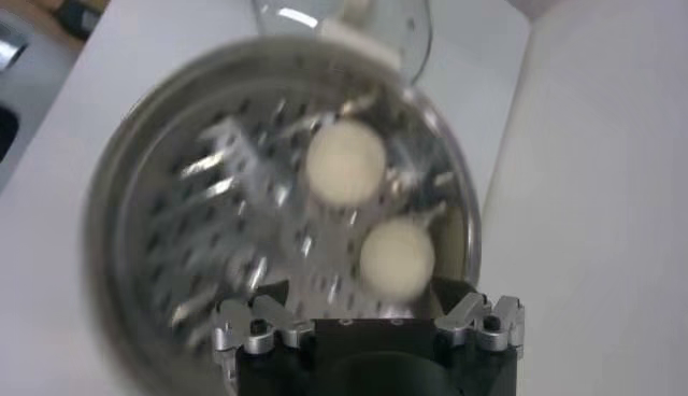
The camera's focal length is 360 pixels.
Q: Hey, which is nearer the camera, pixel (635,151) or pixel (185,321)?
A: Pixel (185,321) is the nearer one.
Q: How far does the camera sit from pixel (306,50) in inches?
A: Around 11.0 in.
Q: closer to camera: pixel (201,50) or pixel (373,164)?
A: Pixel (373,164) is nearer the lens.
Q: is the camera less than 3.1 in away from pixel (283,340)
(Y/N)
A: N
